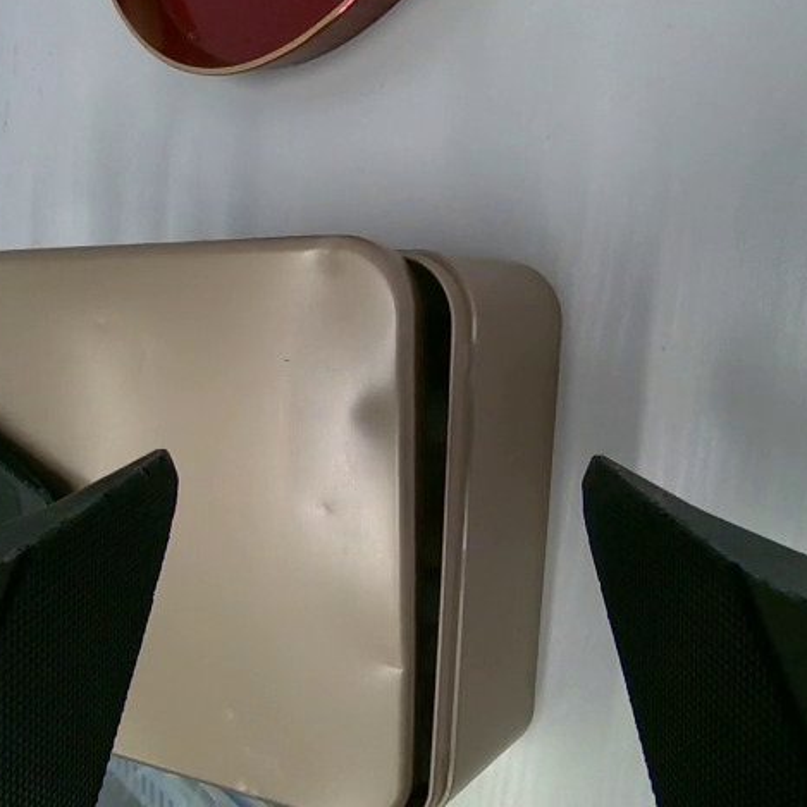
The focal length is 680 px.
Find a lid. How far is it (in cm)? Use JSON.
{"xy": [246, 358], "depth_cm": 19.8}
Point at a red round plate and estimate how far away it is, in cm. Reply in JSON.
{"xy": [205, 24], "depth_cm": 33.7}
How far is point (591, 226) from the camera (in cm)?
21.7
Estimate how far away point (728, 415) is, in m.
0.194
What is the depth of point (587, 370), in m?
0.222
